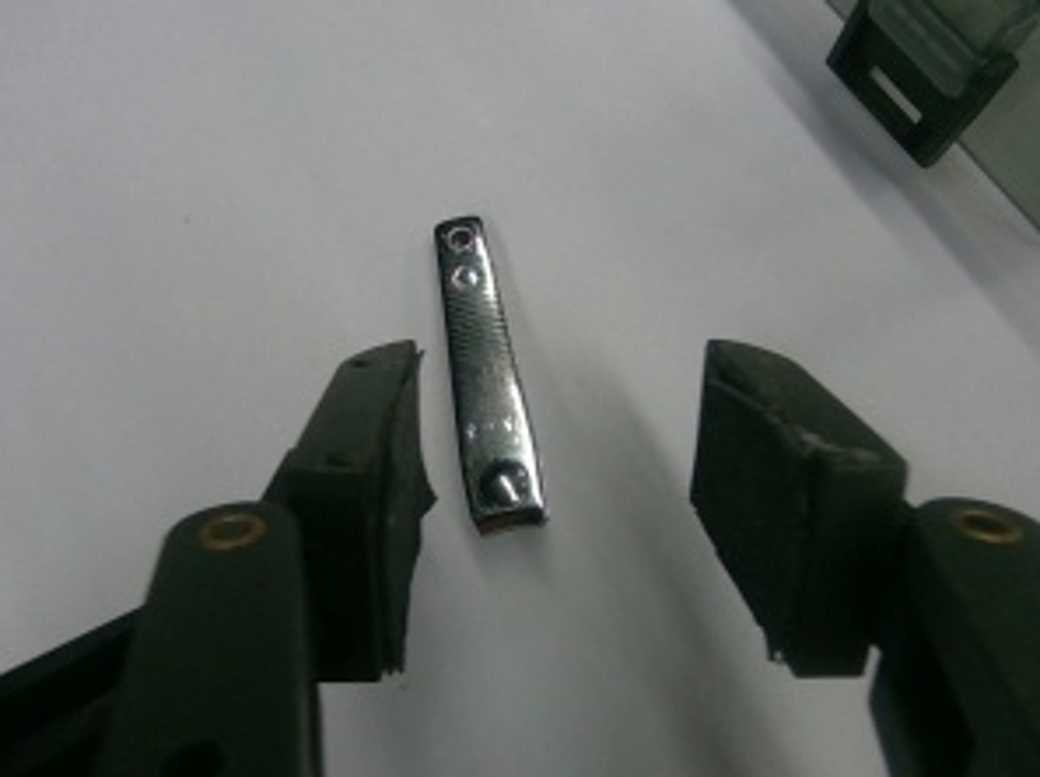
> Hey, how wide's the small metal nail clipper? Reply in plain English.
I'd say 1.1 centimeters.
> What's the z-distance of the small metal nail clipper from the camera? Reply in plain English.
Roughly 12.8 centimeters.
